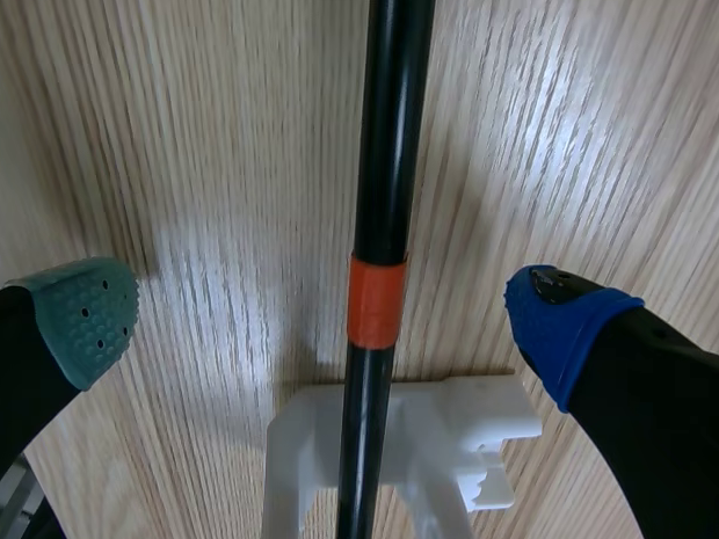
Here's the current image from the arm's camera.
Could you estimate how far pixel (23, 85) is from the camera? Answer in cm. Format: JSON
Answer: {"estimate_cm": 9.4}
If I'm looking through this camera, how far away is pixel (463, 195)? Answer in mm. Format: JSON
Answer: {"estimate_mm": 119}
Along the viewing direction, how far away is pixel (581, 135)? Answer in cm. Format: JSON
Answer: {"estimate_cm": 11.2}
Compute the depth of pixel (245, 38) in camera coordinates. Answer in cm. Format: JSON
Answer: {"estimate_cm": 9.5}
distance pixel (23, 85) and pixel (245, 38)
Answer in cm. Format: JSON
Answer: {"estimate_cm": 4.7}
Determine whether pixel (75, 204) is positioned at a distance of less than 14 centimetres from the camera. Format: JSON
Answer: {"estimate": true}
